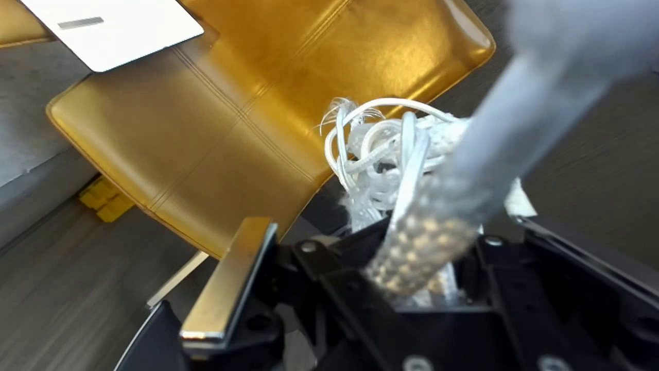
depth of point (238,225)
Approximately 0.596 m.
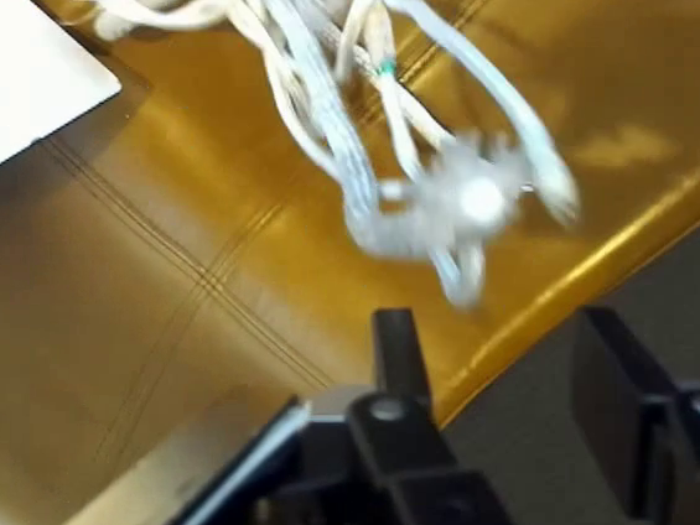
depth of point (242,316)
Approximately 0.629 m.
